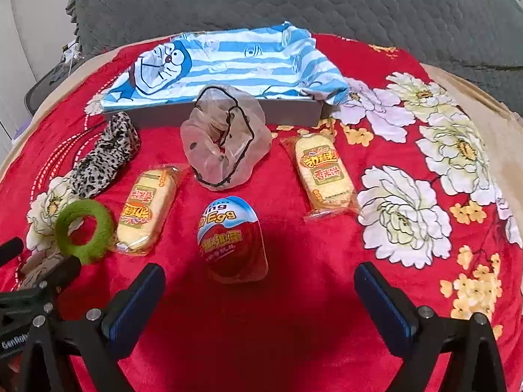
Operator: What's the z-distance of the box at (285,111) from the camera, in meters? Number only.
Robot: 0.250
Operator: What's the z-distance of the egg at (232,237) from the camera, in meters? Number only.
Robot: 0.148
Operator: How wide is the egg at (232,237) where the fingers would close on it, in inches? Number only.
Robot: 1.8
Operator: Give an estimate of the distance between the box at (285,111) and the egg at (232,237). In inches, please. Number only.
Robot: 6.7
